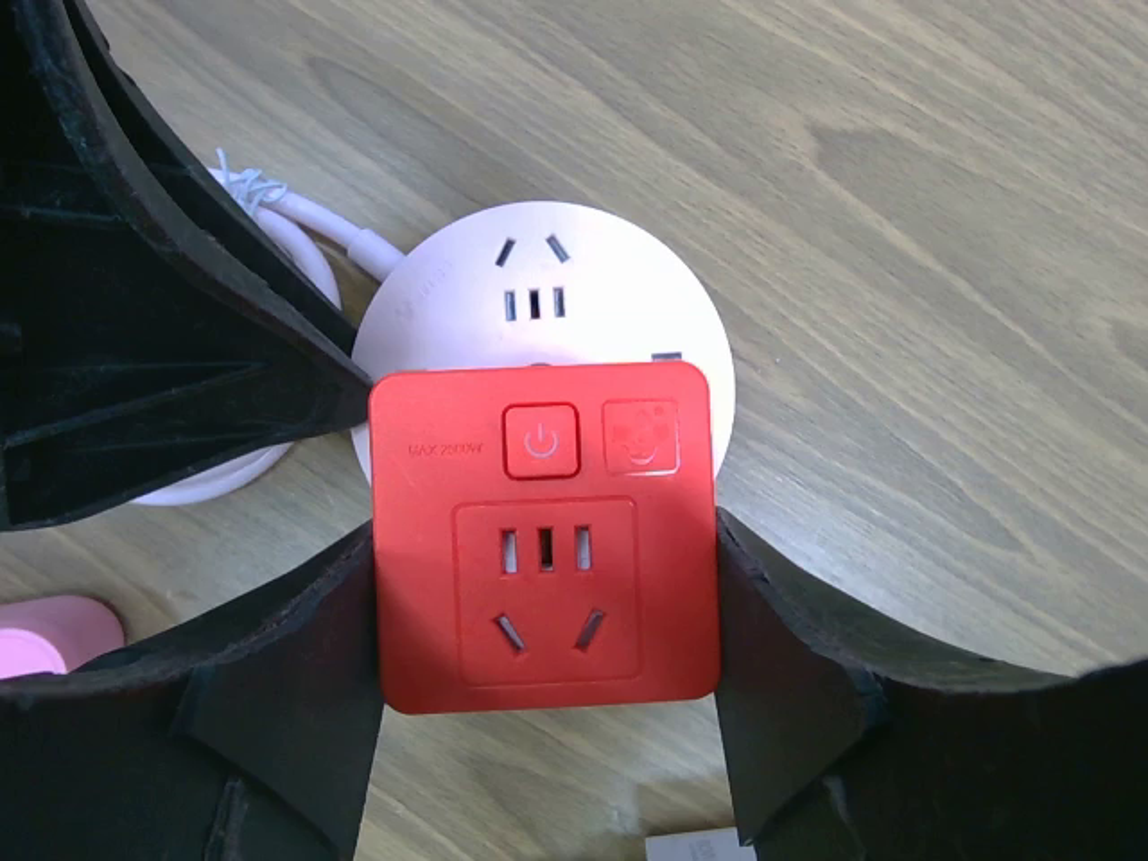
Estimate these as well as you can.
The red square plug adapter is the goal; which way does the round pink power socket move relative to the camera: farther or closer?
closer
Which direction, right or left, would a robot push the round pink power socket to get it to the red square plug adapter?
right
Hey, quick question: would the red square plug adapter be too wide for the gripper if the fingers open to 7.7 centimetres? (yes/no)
no
